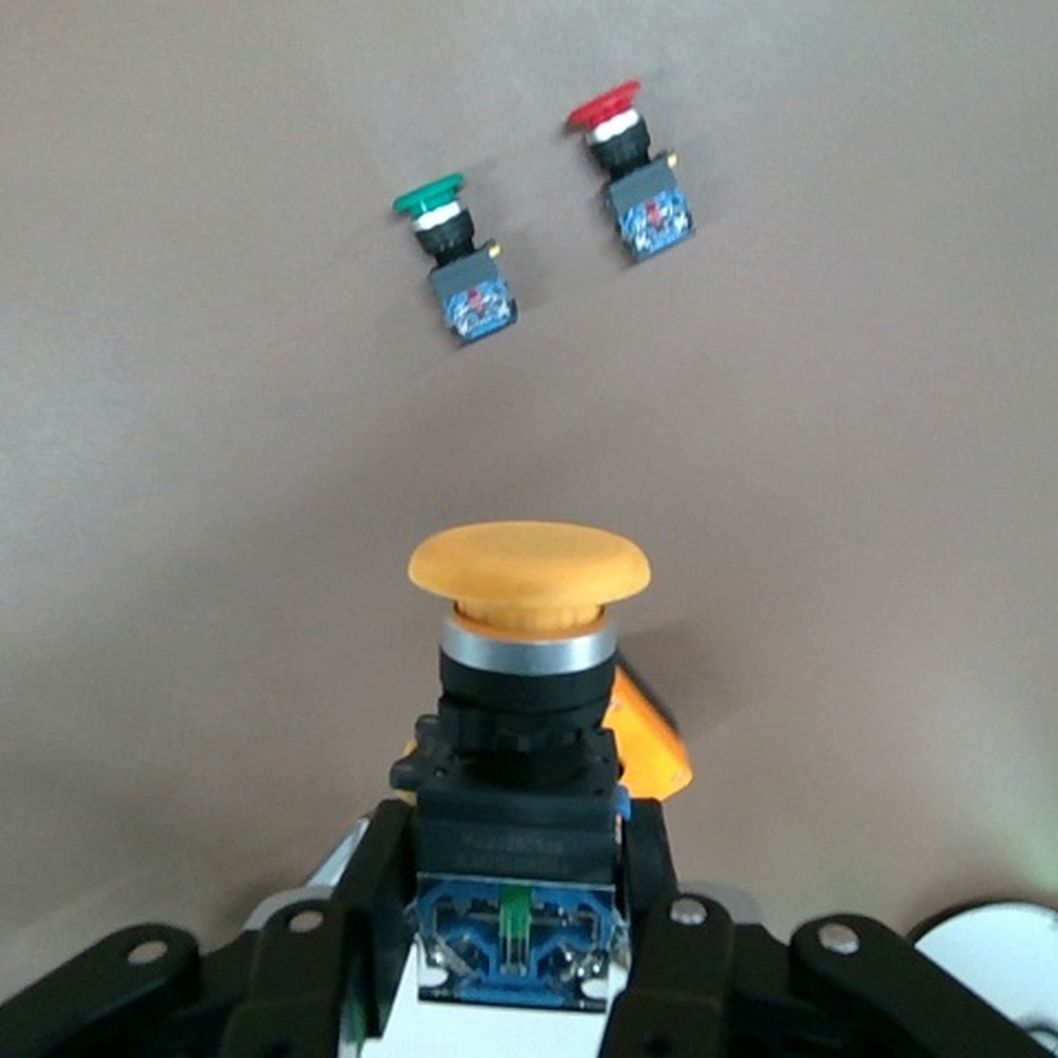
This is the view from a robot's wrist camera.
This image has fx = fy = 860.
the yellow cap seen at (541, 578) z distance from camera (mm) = 136
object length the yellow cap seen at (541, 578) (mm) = 39
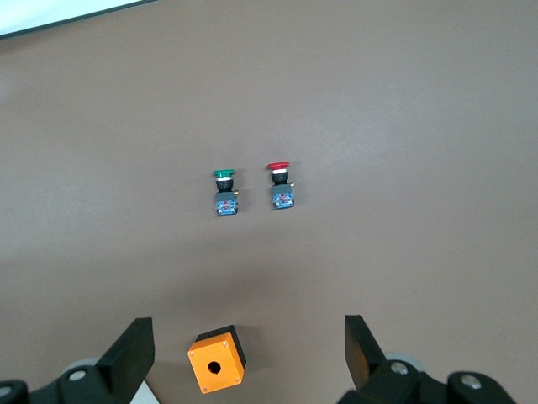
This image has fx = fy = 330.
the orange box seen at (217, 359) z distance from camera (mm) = 543
